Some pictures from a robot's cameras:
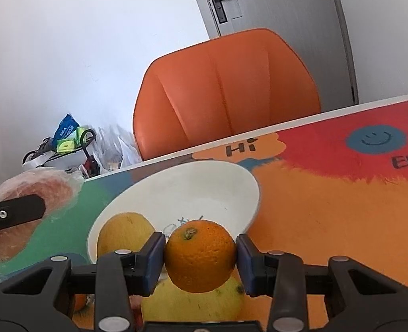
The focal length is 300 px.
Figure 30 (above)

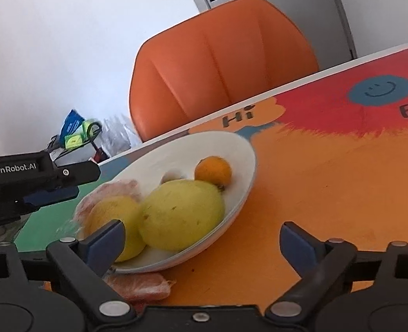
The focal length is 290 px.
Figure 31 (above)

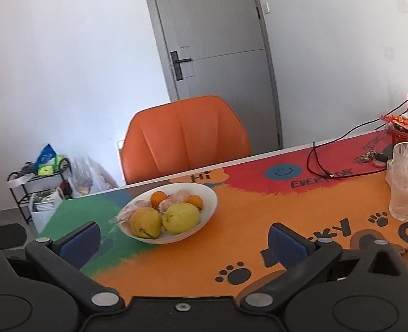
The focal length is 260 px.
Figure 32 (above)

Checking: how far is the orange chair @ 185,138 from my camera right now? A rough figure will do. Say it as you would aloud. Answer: three feet
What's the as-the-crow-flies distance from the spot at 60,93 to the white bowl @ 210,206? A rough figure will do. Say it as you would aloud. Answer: six feet
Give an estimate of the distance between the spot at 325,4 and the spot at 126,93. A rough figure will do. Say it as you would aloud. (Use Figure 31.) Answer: five feet
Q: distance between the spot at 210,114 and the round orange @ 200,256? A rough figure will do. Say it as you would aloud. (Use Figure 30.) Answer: two feet
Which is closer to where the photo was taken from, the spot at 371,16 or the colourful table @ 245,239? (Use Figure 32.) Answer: the colourful table @ 245,239
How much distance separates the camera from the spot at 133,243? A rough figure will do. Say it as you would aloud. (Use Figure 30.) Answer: one foot
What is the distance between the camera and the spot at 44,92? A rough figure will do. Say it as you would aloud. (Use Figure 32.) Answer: six feet
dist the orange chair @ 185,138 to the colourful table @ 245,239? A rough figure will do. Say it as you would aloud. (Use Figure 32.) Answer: two feet
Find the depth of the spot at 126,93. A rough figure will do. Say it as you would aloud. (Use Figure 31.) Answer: six feet
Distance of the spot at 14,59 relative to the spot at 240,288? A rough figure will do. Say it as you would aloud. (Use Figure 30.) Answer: eight feet
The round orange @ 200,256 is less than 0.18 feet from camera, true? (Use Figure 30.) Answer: no
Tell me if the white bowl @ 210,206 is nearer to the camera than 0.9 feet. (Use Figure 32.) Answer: no
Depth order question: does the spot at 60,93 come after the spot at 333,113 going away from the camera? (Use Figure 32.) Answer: yes
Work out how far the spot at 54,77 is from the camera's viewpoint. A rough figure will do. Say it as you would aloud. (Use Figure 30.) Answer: six feet
